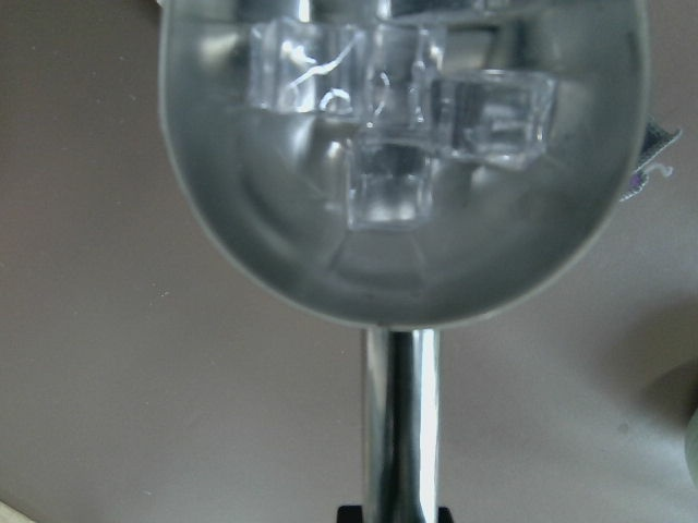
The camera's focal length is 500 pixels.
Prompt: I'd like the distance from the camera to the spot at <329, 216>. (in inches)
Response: 5.3 in

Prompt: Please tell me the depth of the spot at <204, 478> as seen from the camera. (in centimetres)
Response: 39.1 cm

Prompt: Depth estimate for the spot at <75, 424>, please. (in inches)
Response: 14.1 in

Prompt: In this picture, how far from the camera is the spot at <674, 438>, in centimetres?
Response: 40.9 cm

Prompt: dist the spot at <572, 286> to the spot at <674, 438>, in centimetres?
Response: 18.7 cm

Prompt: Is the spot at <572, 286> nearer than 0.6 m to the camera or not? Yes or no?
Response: yes

